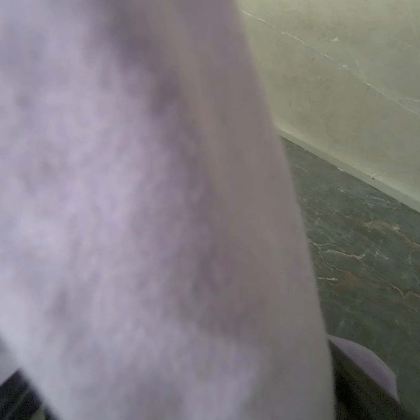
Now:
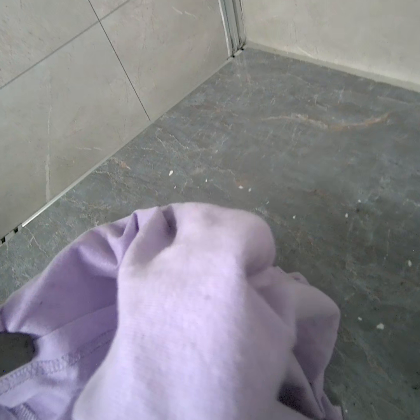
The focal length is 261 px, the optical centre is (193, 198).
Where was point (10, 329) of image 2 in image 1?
moved
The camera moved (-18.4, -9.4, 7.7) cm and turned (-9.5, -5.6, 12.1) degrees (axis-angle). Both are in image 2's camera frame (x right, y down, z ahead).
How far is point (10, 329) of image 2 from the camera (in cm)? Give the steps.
Match in image 1: it moved, so can't triangulate
Depth: about 13.0 cm
